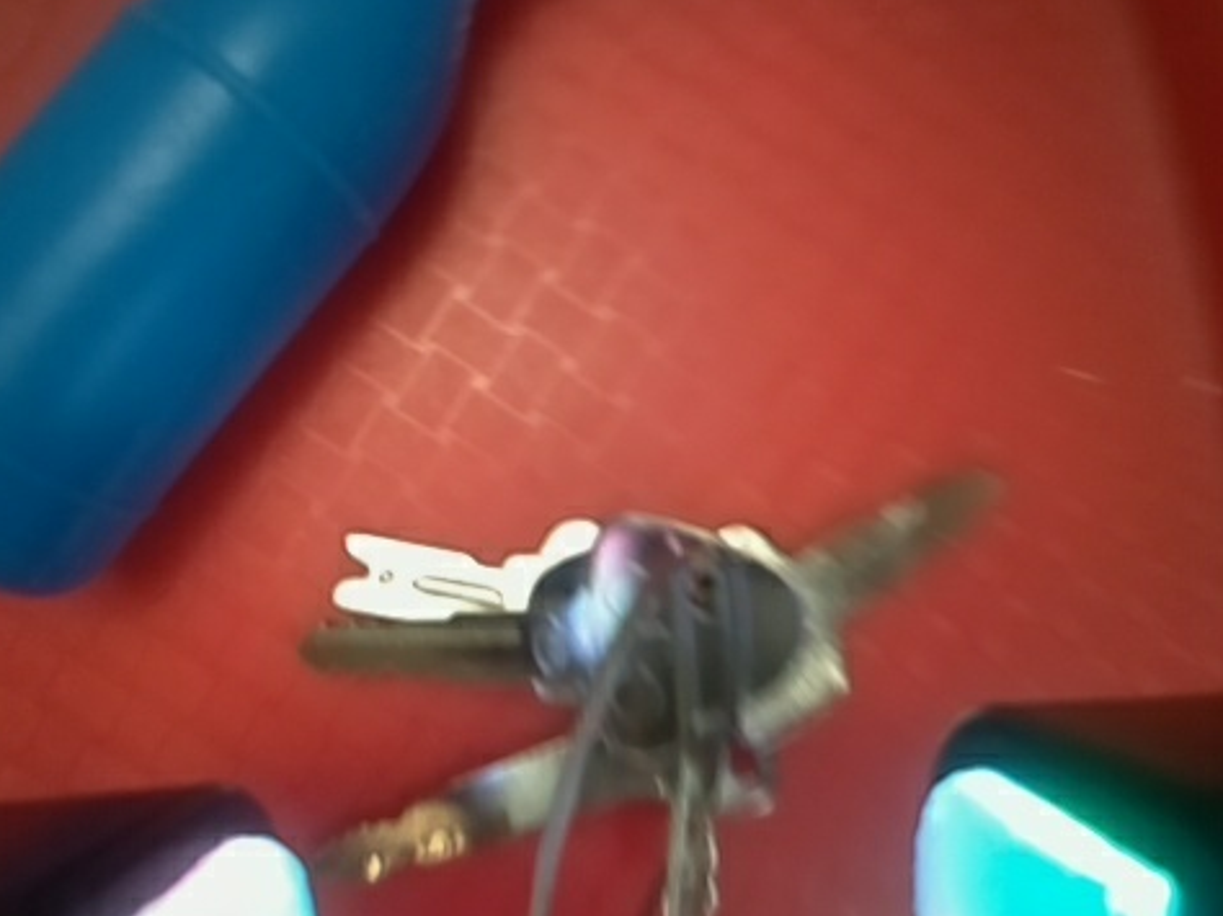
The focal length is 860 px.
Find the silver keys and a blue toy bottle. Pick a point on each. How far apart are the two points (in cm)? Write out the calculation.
Silver keys: at (641, 641), depth ≈ 9.8 cm
Blue toy bottle: at (150, 241), depth ≈ 7.9 cm
Gap in the image plane ≈ 6.2 cm
Depth gap = 9.8 - 7.9 = 1.9 cm
Straight-line distance = sqrt(gap in the image plane^2 + depth gap^2) = sqrt(6.2^2 + 1.9^2) = 6.5 cm
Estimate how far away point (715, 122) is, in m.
0.115
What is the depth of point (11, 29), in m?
0.104
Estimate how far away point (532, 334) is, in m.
0.112
